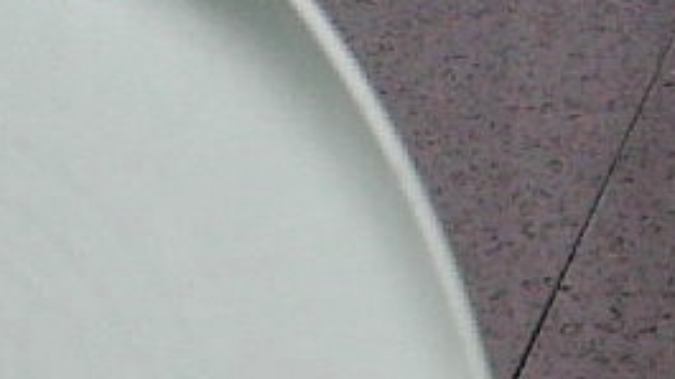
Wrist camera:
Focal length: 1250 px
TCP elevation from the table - 142 millimeters.
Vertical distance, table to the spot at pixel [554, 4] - 0 millimeters.
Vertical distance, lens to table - 244 millimeters.
